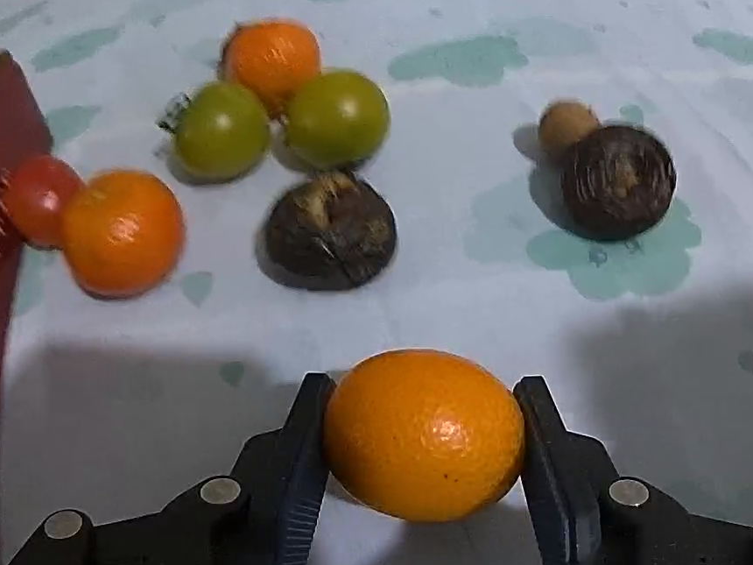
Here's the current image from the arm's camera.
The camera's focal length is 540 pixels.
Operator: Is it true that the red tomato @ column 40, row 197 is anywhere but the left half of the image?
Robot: no
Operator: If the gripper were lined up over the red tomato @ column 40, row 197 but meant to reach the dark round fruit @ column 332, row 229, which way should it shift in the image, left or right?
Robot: right
